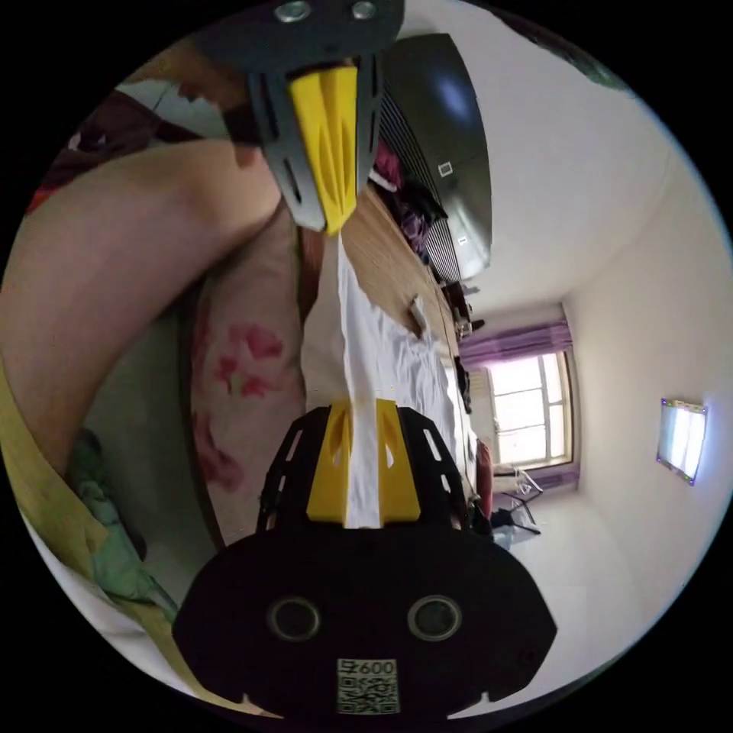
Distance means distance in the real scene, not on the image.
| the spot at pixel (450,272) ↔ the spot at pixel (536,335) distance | 3.14 meters |
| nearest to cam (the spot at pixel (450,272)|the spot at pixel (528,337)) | the spot at pixel (450,272) |
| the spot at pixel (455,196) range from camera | 1.18 meters |
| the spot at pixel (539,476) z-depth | 3.65 meters |
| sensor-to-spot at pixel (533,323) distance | 3.84 meters |
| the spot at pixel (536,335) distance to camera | 3.79 meters |
